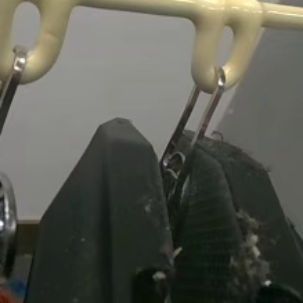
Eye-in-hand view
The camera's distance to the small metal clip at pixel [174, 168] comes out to 3.9 inches.
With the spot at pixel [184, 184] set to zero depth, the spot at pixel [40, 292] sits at -1.0 inches.
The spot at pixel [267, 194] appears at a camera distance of 3.0 inches.
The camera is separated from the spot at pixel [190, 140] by 4.0 inches.
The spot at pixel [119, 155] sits 3.3 inches from the camera.
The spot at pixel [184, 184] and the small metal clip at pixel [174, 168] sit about 0.3 inches from each other.
